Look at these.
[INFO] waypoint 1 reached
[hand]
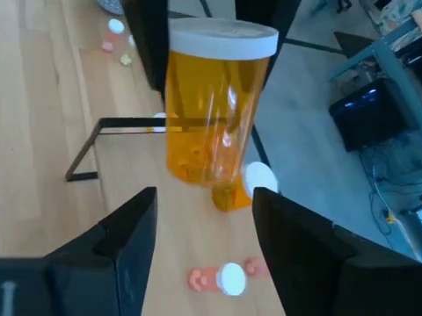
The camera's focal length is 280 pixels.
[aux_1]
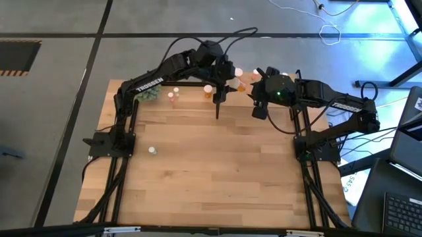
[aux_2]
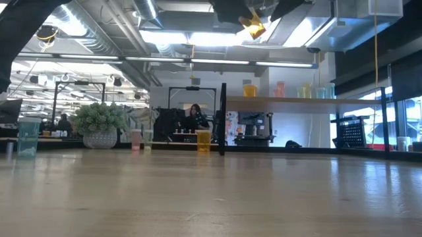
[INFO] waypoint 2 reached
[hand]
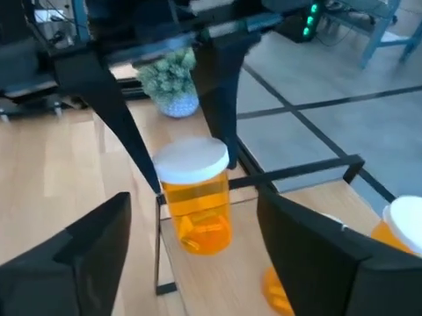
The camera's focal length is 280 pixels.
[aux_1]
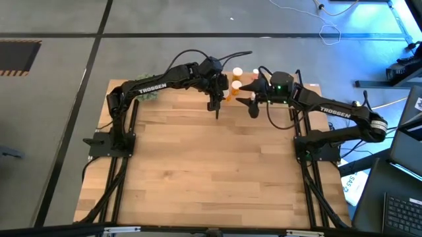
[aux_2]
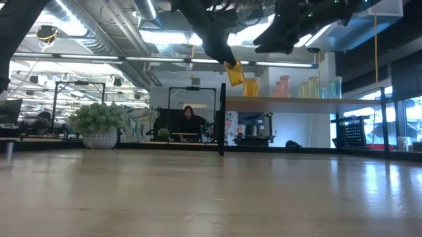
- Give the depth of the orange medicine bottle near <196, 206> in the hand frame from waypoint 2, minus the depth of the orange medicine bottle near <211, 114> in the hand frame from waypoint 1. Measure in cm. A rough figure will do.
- 6 cm.
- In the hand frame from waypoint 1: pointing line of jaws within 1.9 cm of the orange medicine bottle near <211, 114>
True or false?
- False.
